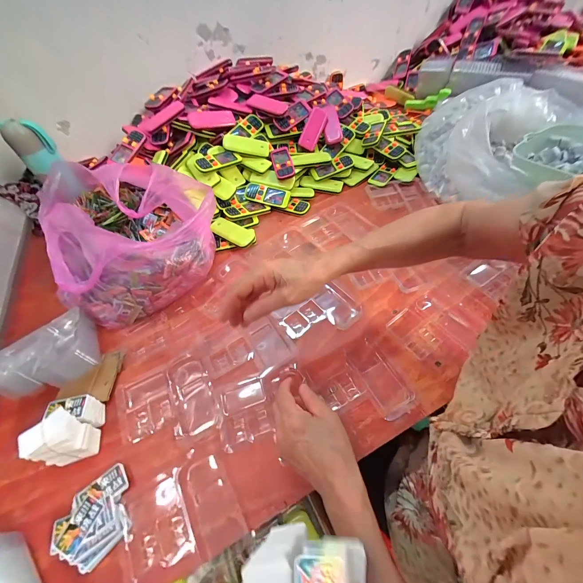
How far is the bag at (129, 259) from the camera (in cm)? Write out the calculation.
Edge pixels: (45, 241), (214, 241)
True span ~ 32.5 cm
Apparent span = 214 - 45 = 169 px
Focal length ~ 270 px
Depth = focal length * true span / apparent span = 270 * 32.5 / 169 = 51.9 cm
